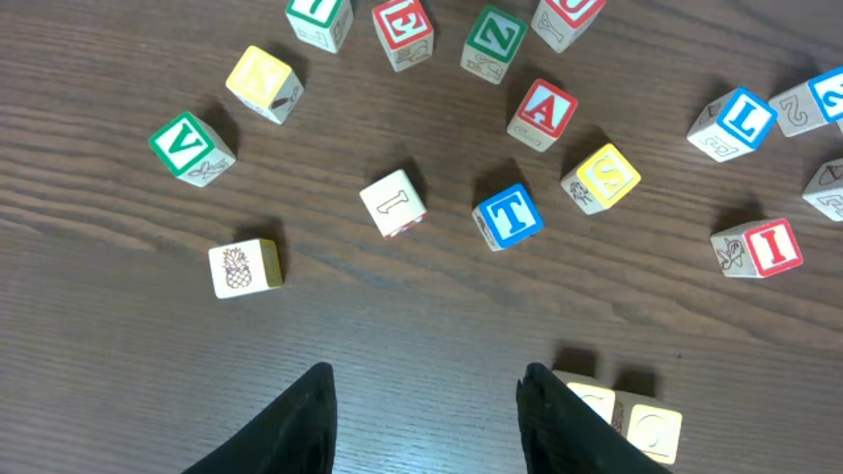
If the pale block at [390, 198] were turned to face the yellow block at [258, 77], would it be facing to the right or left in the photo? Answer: Left.
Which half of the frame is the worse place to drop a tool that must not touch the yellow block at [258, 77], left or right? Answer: Left.
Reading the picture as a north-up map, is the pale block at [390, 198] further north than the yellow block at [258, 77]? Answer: No.
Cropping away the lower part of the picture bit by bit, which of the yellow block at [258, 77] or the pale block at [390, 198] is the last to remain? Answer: The yellow block.
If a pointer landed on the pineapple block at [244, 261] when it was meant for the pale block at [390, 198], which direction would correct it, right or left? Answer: Right.
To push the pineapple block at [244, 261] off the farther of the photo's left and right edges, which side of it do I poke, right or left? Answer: Left.
